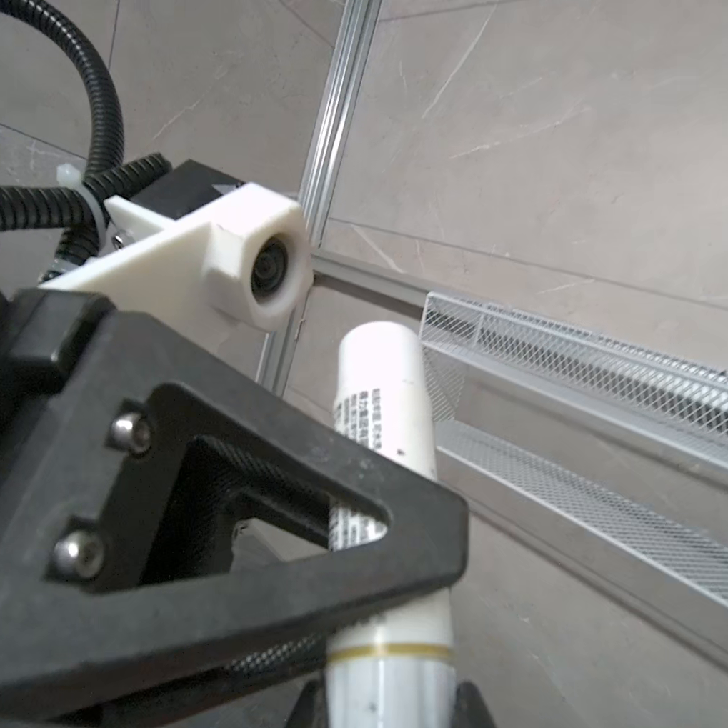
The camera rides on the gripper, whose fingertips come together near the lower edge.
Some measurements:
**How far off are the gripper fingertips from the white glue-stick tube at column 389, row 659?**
Approximately 18 millimeters.

